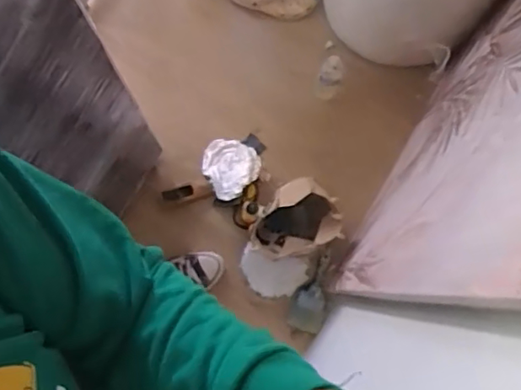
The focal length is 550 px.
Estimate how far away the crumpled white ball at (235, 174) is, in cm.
146.7
